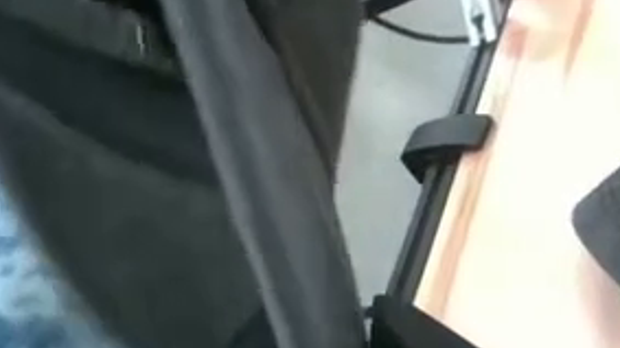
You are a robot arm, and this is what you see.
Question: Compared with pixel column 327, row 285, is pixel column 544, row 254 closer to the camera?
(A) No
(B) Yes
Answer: (A) No

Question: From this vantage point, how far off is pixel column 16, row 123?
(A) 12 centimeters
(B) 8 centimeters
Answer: (A) 12 centimeters

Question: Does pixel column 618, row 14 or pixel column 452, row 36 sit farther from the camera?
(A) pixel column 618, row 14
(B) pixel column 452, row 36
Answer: (B) pixel column 452, row 36

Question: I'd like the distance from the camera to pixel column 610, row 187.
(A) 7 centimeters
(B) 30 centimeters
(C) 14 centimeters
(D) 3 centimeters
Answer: (B) 30 centimeters

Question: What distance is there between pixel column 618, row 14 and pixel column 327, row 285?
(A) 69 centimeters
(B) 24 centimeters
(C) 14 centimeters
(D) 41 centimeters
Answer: (D) 41 centimeters

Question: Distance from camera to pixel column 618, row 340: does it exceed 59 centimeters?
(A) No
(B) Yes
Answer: (A) No

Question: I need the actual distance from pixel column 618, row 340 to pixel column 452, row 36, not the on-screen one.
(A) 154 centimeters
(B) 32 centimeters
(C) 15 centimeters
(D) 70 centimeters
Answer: (B) 32 centimeters

